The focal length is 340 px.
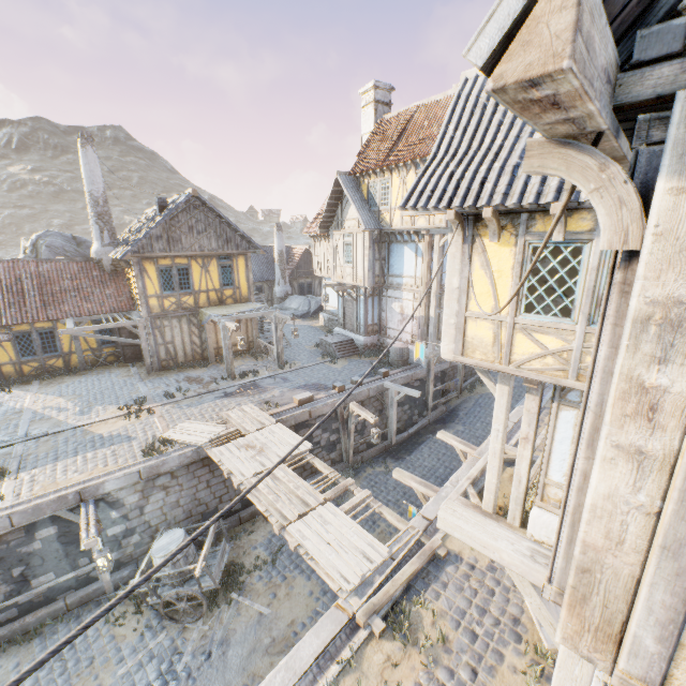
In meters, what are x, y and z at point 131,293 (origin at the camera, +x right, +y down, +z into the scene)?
(-11.83, -2.79, 19.17)

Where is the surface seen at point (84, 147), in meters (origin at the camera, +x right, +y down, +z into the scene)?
(-13.67, -10.33, 18.11)

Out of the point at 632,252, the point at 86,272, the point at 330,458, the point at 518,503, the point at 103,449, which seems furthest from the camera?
the point at 86,272

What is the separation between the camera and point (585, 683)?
2.90m

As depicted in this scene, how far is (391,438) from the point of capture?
16.3 metres

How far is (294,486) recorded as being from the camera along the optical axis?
907cm

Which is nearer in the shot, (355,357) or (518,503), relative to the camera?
(518,503)

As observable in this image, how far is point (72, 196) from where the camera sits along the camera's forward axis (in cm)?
7894

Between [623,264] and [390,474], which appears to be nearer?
[623,264]

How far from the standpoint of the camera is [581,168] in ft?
5.39

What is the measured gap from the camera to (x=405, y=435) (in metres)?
17.2

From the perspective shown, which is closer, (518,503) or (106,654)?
(518,503)

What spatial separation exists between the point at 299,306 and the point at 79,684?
2590 centimetres

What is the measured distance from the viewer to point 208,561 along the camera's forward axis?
997cm

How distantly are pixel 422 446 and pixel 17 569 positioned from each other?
48.0ft

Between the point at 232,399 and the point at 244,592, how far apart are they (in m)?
7.08

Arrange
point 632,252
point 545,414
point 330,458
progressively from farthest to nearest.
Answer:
1. point 330,458
2. point 545,414
3. point 632,252

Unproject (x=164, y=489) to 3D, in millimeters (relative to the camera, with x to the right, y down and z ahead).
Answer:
(-5687, 4662, 10930)

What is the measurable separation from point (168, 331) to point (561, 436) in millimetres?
17680

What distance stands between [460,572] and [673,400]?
7006 mm

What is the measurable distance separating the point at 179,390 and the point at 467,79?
14.9 metres

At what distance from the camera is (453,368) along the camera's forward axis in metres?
19.8

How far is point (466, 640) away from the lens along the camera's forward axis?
5.77 meters
